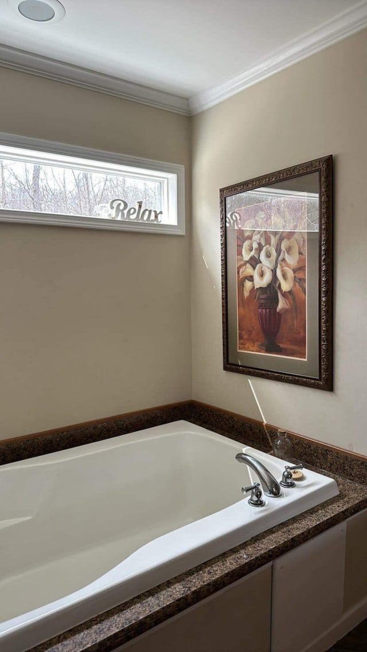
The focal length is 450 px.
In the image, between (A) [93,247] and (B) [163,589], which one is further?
(A) [93,247]

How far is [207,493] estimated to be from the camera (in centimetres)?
243

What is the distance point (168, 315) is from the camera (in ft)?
9.29

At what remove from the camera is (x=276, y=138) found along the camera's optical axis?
89.9 inches

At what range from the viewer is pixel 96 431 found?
99.6 inches

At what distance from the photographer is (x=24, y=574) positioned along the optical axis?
197 centimetres

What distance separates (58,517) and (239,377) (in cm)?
119

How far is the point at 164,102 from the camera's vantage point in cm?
267

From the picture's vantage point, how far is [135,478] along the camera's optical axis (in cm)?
239

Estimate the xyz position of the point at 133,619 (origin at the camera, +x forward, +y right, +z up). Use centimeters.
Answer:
(121, -13, -79)

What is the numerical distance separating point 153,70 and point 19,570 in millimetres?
2514

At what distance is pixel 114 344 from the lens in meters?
2.60

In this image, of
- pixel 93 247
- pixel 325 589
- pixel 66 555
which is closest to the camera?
pixel 325 589

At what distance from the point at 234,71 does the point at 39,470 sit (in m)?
2.26

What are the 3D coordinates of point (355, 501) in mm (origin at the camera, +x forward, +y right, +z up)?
(1844, 703, -715)

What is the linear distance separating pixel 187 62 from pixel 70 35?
59cm

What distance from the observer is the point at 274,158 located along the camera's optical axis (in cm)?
230

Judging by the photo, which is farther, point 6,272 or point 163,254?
point 163,254

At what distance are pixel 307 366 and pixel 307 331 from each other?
0.17m

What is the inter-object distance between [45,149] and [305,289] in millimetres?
1468

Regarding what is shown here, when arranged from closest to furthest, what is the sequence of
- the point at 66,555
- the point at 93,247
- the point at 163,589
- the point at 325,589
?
1. the point at 163,589
2. the point at 325,589
3. the point at 66,555
4. the point at 93,247

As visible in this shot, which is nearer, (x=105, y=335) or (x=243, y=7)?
(x=243, y=7)

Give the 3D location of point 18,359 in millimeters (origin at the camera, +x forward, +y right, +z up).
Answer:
(2266, -827, -168)
